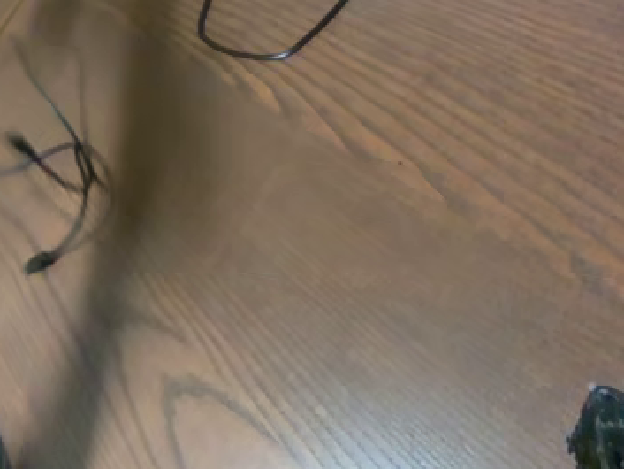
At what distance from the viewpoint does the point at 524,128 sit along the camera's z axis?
35.4 centimetres

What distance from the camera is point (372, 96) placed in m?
0.416

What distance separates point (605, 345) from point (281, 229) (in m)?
0.214

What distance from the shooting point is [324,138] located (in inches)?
16.65

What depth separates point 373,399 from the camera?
1.113 feet

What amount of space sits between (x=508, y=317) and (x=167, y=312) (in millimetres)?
249

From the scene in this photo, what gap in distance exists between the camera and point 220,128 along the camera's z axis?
47.9cm

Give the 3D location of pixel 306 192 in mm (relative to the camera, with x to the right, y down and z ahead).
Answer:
(-5, -30, 414)

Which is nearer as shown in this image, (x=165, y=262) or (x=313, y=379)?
(x=313, y=379)

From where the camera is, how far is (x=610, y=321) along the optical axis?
0.975 feet

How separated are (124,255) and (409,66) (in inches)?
10.82

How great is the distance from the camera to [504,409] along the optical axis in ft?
1.002

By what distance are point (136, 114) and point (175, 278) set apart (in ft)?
0.612

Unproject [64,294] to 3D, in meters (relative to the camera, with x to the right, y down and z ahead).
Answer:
(-0.224, 0.054, 0.502)

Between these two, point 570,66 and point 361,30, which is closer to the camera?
point 570,66

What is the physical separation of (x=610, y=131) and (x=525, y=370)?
0.141 m

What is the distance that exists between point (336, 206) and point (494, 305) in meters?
0.125

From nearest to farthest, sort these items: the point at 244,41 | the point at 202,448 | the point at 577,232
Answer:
the point at 577,232
the point at 202,448
the point at 244,41

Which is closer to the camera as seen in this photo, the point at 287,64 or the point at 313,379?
the point at 313,379

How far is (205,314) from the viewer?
16.50 inches

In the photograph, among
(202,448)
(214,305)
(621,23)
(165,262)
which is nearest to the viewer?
(621,23)

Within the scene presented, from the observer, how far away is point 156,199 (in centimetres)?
48.6

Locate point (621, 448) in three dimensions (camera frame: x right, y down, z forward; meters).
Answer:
(0.045, 0.031, 0.086)
